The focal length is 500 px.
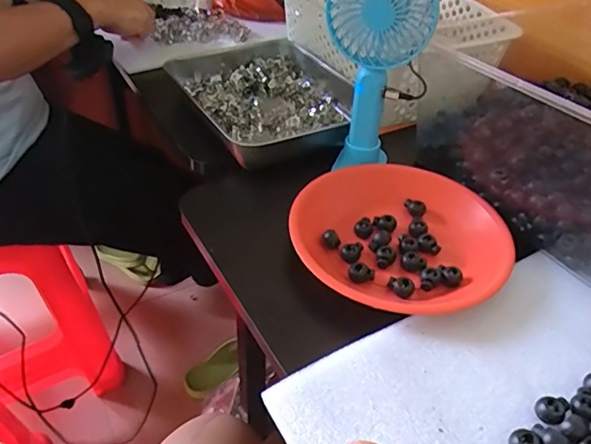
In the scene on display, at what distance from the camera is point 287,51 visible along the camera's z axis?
0.731 meters

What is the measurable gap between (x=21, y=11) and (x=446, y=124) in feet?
1.675

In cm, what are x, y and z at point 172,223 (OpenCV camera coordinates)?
(-27.0, 0.4, 109.9)

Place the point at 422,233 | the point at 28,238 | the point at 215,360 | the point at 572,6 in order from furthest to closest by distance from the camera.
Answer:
1. the point at 215,360
2. the point at 28,238
3. the point at 572,6
4. the point at 422,233

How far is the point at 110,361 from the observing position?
3.725 feet

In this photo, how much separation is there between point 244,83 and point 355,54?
0.244 metres

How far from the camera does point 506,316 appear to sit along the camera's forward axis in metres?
0.402

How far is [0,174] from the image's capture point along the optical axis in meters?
0.761

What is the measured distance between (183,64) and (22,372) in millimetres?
714

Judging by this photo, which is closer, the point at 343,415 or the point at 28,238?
the point at 343,415

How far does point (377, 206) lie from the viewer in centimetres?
50.4

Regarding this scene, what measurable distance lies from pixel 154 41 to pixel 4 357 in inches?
26.06

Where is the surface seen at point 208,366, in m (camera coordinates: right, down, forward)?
(-0.204, 0.339, 1.179)

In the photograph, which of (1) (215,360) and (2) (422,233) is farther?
(1) (215,360)

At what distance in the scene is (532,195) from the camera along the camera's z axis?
17.74 inches

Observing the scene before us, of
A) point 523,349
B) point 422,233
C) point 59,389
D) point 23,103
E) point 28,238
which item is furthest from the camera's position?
point 59,389

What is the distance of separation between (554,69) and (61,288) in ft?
3.072

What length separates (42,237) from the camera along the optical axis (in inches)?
34.17

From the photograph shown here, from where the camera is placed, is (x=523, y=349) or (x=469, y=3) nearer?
(x=523, y=349)

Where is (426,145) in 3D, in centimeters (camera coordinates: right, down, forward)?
(14.5, -8.5, 55.6)

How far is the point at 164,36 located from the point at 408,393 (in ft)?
2.229

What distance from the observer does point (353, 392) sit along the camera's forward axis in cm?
34.2

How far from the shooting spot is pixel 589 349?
37.9 centimetres
